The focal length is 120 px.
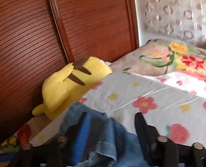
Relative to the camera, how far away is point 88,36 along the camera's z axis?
775mm

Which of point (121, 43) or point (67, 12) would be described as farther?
point (121, 43)

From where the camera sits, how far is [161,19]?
5.163ft

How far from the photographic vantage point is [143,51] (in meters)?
1.072

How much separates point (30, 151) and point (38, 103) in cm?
71.2

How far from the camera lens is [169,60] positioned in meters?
0.899

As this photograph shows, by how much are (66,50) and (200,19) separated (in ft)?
5.531

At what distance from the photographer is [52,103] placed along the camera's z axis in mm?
514

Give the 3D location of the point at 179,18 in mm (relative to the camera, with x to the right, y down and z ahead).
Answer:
(1058, -926, 1355)

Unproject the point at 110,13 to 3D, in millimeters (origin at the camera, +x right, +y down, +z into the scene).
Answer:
(52, -524, 831)

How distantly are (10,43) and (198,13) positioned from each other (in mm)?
1944

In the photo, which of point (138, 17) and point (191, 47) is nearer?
point (191, 47)

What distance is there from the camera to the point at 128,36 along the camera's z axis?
3.448 ft

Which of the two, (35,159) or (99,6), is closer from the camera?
(35,159)

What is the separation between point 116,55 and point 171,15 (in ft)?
3.977

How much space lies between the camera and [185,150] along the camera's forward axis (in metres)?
0.063

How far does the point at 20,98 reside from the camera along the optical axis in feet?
1.948
